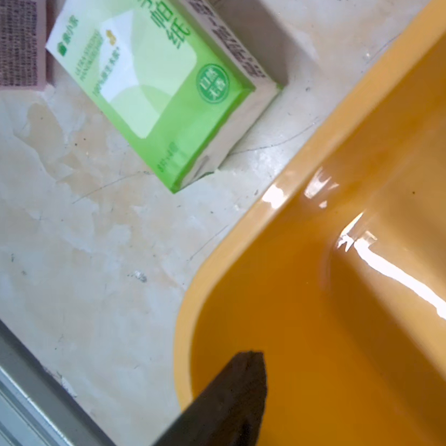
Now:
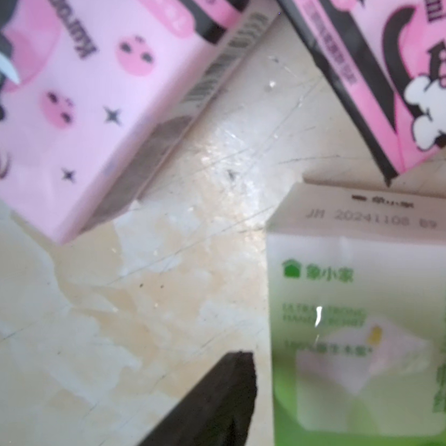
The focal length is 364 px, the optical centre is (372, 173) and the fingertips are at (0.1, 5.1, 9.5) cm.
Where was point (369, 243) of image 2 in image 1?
out of view
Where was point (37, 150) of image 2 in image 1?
out of view
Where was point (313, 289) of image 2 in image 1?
[74, 47]
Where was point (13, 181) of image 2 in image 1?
out of view
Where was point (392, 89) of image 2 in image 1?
out of view
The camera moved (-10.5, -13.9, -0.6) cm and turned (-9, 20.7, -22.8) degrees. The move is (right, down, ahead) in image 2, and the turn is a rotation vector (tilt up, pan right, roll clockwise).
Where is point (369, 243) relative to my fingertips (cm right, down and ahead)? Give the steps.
Match in image 1: out of view, so can't triangulate
Depth ≈ 8.1 cm
Right of the camera = (x - centre x) * depth / focal length = (369 - 372) * 8.1 / 364 = -0.1 cm
Down from the camera = (y - centre y) * depth / focal length = (243 - 173) * 8.1 / 364 = 1.6 cm
From the fingertips = (right, down, depth) - fingertips = (-0.1, 1.6, 8.1) - (0.1, 5.1, 9.5) = (-0.2, -3.5, -1.4) cm
Between the fingers? no
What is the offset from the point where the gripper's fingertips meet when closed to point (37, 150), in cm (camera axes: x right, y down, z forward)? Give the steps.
Match in image 1: out of view, so can't triangulate
Depth ≈ 7.7 cm
Right of the camera = (x - centre x) * depth / focal length = (37 - 372) * 7.7 / 364 = -7.1 cm
Down from the camera = (y - centre y) * depth / focal length = (150 - 173) * 7.7 / 364 = -0.5 cm
From the fingertips = (right, down, depth) - fingertips = (-7.1, -0.5, 7.7) - (0.1, 5.1, 9.5) = (-7.2, -5.6, -1.8) cm
Between the fingers? no
